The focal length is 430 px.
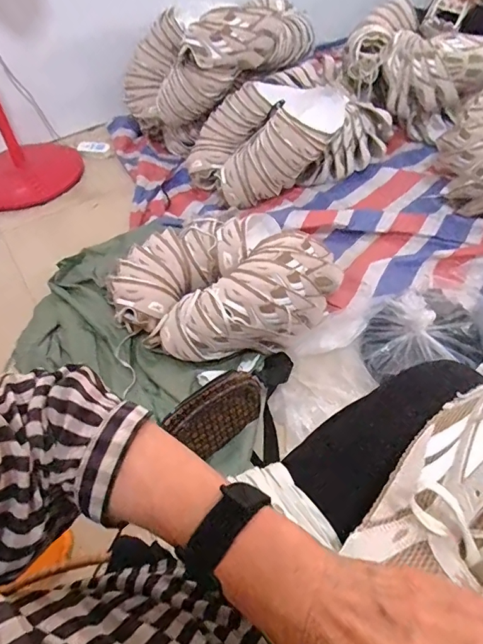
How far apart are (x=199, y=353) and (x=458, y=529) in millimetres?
703

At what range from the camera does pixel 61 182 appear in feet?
6.11

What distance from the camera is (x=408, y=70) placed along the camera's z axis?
1403 mm

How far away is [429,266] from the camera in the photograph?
1095 mm

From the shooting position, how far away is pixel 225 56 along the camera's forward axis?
1320 mm

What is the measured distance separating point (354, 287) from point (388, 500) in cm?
86.1

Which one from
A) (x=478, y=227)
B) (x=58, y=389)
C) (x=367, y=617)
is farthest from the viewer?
(x=478, y=227)

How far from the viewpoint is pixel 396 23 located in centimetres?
147.9

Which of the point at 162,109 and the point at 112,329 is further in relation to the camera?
the point at 162,109

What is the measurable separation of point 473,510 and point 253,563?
131 mm

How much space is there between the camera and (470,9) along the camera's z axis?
142.1 cm

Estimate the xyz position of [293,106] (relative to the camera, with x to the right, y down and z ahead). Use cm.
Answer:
(15.3, -63.7, 126.2)

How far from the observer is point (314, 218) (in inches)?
48.04

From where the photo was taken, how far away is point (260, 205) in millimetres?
1302

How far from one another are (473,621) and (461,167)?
4.003ft

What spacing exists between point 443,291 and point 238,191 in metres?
0.64

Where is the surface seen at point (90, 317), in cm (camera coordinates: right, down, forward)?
(-37.6, -1.2, 106.6)

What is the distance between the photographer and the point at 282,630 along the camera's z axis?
0.730ft

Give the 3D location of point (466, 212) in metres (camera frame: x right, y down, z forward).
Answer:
(0.640, -0.313, 1.219)

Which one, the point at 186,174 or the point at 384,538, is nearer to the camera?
the point at 384,538

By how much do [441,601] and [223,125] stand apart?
143.4cm

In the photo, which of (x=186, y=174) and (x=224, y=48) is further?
(x=186, y=174)

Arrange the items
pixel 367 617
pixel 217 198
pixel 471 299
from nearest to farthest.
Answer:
pixel 367 617
pixel 471 299
pixel 217 198
